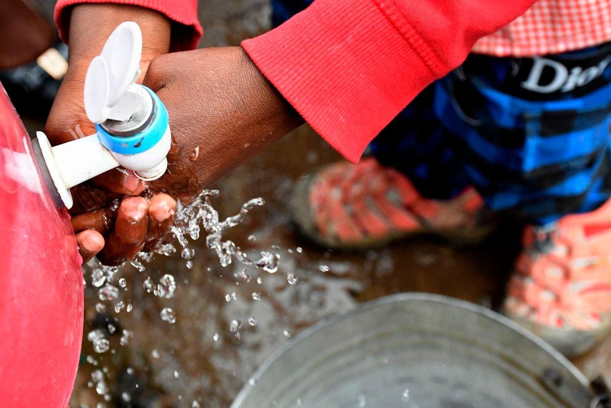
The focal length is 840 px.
- Estimate how far from the lens the spot at 581,85 is.
- 512 mm
- Estimate how far from the lens the orange sandal located at 379,208 is.
- 692 mm
- Estimate how far from the lens the white plastic tap located at 112,120 is.
- 353 mm
- Estimate how far from the lens the blue ring on tap located at 139,137 is.
- 358 mm
- Estimate how far from the lens the spot at 116,177 is.
- 388 mm
- Estimate how far from the lens the spot at 125,247 is.
- 407 mm
